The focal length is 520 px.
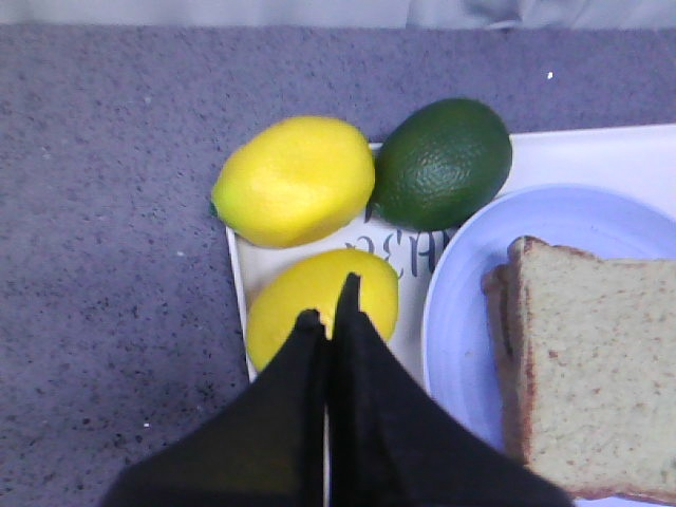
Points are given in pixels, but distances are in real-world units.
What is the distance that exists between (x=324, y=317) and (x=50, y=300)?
0.448ft

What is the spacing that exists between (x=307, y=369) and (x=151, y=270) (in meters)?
0.199

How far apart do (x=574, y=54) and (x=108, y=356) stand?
15.91 inches

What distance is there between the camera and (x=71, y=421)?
232 millimetres

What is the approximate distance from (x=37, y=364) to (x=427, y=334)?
0.186m

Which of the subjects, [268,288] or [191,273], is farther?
[191,273]

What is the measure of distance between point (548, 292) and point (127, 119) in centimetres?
24.9

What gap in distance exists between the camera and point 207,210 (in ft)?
0.952

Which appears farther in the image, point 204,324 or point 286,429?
point 204,324

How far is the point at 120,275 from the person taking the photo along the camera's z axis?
10.41 inches

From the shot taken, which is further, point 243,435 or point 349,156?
point 349,156

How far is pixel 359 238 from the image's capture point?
300mm

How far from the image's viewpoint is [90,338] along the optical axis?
0.816 ft

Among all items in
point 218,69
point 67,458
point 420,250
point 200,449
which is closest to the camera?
point 200,449

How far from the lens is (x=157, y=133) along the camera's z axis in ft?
1.001

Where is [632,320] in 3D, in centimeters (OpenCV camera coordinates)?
(13.7, 4.2, 24.4)

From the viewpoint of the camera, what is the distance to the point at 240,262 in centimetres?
26.9

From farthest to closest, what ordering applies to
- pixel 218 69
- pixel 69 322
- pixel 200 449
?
1. pixel 218 69
2. pixel 69 322
3. pixel 200 449

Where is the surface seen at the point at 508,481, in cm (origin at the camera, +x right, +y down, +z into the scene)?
(2.0, 2.9, 6.1)

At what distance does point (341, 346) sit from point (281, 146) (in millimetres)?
154

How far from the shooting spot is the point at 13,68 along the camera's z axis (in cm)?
30.4

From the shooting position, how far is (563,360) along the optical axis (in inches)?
9.20

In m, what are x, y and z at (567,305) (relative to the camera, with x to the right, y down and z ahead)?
(0.107, 0.035, 0.244)
